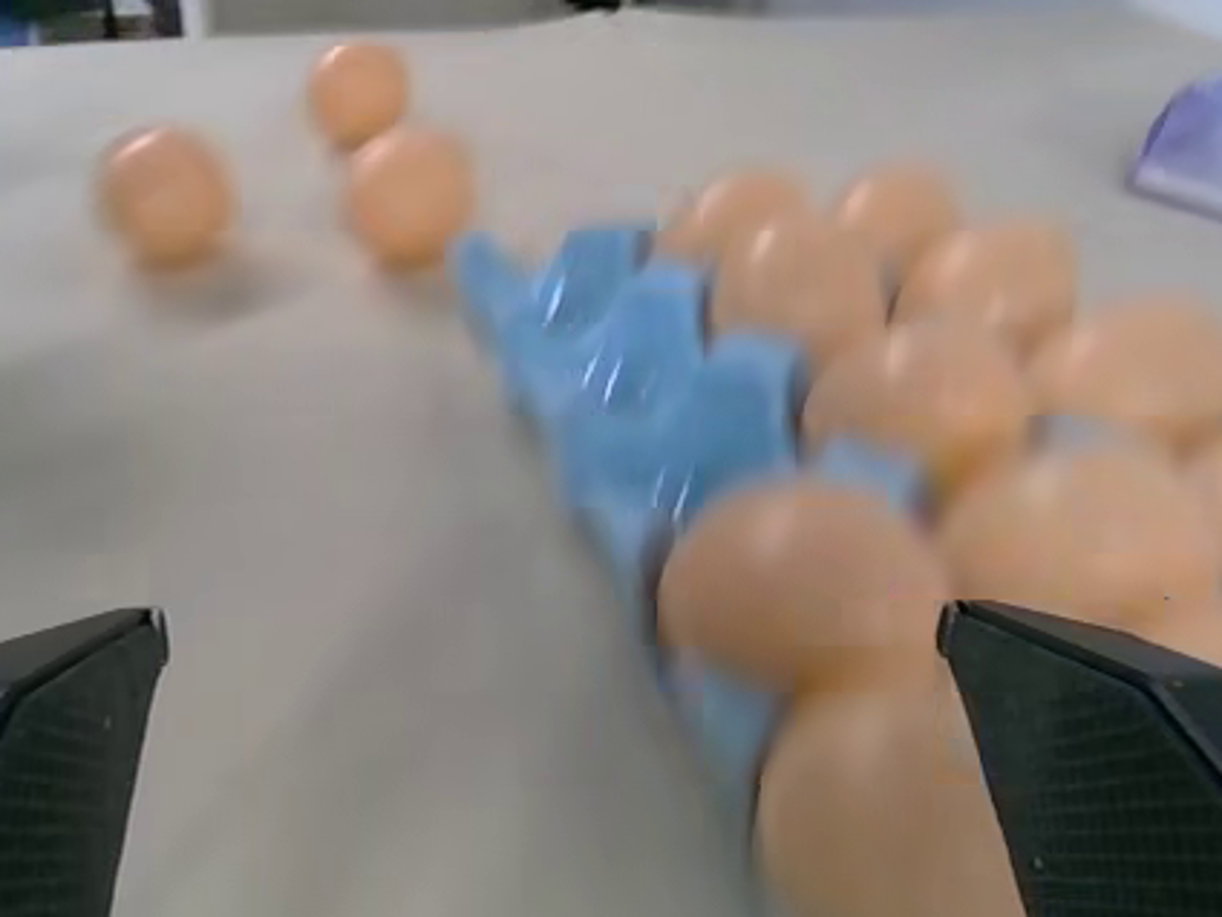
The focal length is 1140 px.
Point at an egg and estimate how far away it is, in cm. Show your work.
Location: (413, 177)
Endpoints: (410, 128), (410, 269)
Size in the image = 269 - 128 = 141 px
Physical size ≈ 4.5 cm
Depth = focal length · physical size / size in the image = 1140 · 4.5 / 141 = 36.4 cm
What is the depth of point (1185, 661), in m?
0.081
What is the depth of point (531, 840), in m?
0.181
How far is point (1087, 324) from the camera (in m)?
0.248
